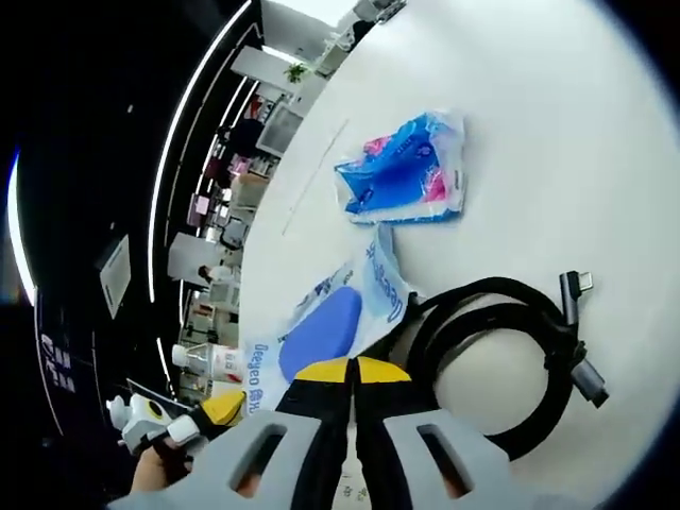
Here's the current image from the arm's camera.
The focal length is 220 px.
Query: Say which is more distant from the camera: the spot at (513,175) or the spot at (184,147).
Result: The spot at (184,147).
Query: How far does the spot at (257,266) lie from the point of view of this shot (mm)?
Result: Roughly 649 mm.
Query: Which one is farther, camera-wise: the spot at (462,207) or the spot at (189,141)?
Result: The spot at (189,141).
Query: Estimate how far the spot at (329,330) lies from the spot at (189,141) in the physical scene. I need it in mm.
Result: Roughly 5834 mm.
Query: which is nearer, the spot at (489,179) or the spot at (329,330)
Result: The spot at (489,179).
